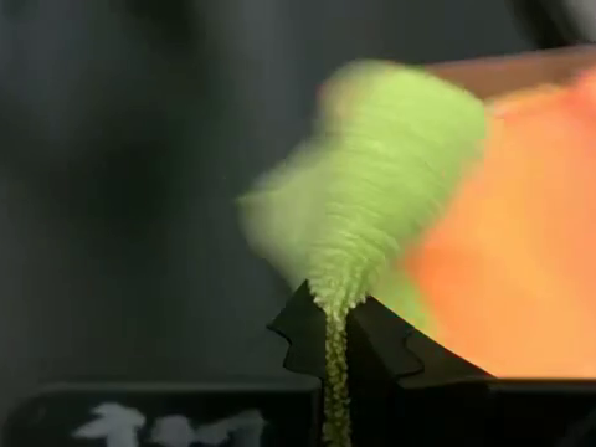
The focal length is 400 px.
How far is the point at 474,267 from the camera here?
23.4 centimetres

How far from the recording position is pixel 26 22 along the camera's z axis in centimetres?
37.8

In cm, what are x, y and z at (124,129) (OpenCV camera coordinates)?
(-14.3, -7.7, 32.8)

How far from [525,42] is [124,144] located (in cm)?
34.4

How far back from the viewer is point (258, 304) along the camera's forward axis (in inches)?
10.69

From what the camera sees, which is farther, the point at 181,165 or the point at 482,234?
the point at 181,165

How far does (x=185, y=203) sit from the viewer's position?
0.30 metres

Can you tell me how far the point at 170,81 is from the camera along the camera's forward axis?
346 mm

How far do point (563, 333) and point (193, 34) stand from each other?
36.4 cm

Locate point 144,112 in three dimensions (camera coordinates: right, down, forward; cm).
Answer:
(-12.9, -9.3, 33.5)

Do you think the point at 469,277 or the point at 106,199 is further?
the point at 106,199

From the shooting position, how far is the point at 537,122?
252 millimetres

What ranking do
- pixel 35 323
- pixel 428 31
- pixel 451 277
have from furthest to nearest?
pixel 428 31, pixel 35 323, pixel 451 277

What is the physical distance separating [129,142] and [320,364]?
30.8 centimetres

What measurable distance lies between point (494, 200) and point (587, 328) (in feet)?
0.28

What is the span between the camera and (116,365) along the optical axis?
262 millimetres

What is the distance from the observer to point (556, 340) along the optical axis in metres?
0.22

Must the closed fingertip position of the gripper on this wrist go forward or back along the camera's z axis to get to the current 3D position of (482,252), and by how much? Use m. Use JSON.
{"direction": "forward", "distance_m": 0.126}

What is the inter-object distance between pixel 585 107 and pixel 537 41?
4.89 inches

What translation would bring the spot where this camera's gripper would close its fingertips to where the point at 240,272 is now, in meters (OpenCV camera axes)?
(-0.048, 0.015, 0.171)

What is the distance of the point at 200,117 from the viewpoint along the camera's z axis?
13.02 inches

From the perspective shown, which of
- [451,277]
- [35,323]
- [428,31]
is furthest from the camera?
[428,31]

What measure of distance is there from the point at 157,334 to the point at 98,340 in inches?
1.60

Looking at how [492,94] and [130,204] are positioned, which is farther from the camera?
[130,204]

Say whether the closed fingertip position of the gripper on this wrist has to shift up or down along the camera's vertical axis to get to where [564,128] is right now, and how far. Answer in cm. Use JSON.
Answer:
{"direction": "up", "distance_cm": 7.8}

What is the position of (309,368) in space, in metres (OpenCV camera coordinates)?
(0.002, 0.022, 0.061)

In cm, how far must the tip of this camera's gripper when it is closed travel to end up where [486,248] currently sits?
16.2
